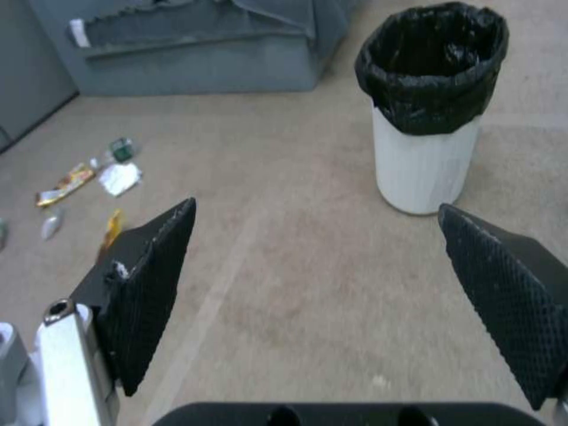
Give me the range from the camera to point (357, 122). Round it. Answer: 36 inches
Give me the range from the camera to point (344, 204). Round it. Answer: 28 inches
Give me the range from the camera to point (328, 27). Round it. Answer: 38 inches
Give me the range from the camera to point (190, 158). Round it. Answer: 39 inches
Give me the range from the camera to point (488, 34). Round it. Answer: 21 inches
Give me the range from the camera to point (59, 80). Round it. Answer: 62 inches
